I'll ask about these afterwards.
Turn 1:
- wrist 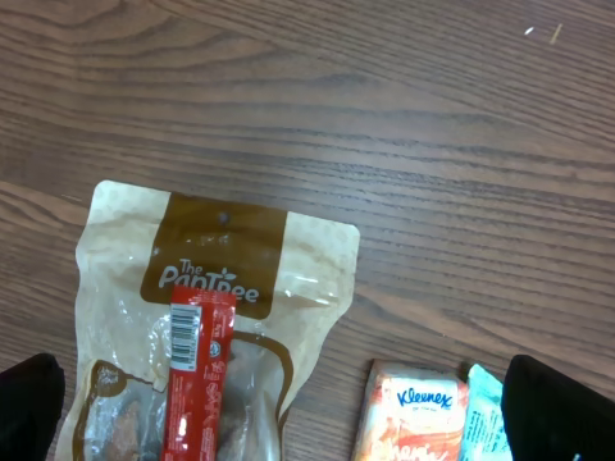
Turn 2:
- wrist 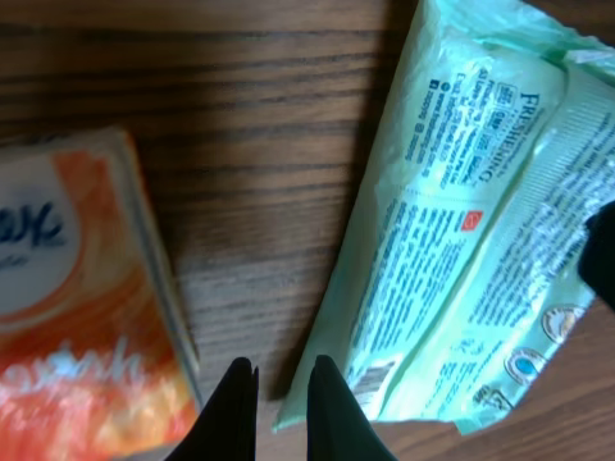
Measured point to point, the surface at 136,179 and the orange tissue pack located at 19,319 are 3.5 centimetres apart.
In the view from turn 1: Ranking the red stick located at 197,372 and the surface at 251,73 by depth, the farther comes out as the surface at 251,73.
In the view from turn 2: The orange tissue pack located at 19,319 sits 7.3 centimetres from the camera.
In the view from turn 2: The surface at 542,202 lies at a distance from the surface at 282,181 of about 6.1 centimetres.
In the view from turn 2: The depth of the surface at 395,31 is 9.9 centimetres.
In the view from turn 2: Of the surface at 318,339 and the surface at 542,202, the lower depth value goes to the surface at 542,202.
